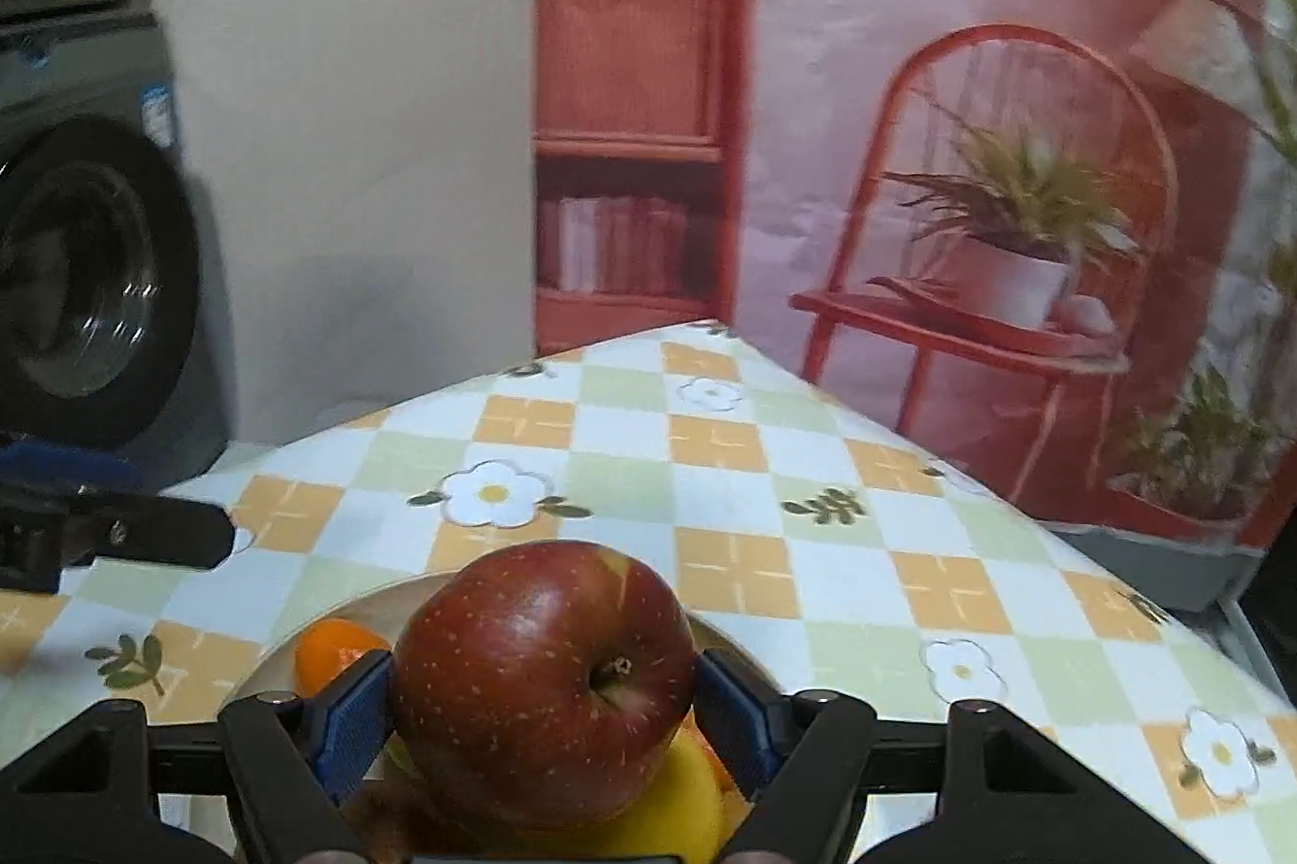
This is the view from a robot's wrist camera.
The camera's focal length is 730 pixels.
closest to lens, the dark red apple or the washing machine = the dark red apple
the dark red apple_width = 53 millimeters
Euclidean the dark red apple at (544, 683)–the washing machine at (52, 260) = 1137 millimeters
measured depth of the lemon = 153 millimeters
